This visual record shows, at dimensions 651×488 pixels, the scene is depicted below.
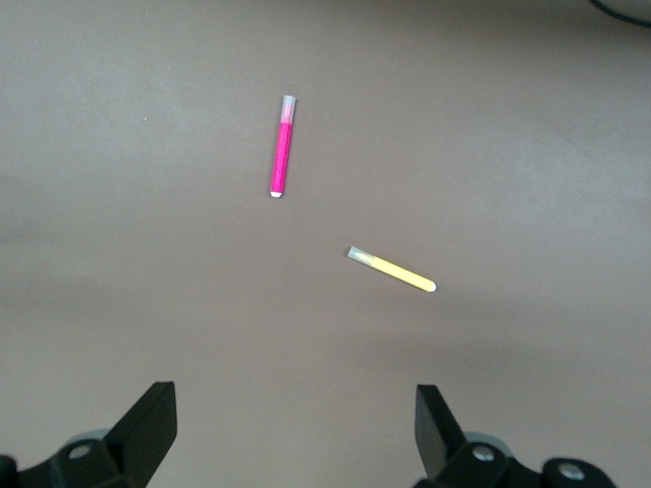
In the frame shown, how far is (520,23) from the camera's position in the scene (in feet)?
1.750

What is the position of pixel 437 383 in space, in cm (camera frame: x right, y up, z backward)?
(16.6, -20.7, -60.3)

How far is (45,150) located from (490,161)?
1.974 feet

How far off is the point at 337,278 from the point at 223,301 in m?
0.165

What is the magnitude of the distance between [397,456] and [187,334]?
0.367 metres

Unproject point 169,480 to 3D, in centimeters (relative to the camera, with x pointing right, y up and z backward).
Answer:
(-23.9, -36.2, -61.8)

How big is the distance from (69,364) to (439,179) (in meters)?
0.592

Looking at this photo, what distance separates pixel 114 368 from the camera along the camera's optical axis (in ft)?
1.938

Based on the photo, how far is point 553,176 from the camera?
1.846 feet

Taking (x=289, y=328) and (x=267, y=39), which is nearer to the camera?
(x=267, y=39)

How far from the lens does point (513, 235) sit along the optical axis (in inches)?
22.58

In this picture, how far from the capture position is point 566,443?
620mm

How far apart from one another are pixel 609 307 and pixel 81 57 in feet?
2.658

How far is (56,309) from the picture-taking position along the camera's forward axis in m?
0.577

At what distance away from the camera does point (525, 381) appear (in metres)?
0.604

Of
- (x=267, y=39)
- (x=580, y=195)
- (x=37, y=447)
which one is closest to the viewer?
(x=267, y=39)

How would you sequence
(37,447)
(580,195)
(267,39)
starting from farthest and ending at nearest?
(37,447) → (580,195) → (267,39)

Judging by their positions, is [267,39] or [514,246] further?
[514,246]

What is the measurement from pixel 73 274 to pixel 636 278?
2.648 ft

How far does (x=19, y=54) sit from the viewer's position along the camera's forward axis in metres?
0.529

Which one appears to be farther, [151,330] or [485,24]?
[151,330]

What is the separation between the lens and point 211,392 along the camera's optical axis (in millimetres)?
599

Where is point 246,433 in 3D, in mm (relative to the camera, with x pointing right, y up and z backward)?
(-119, -285, -609)
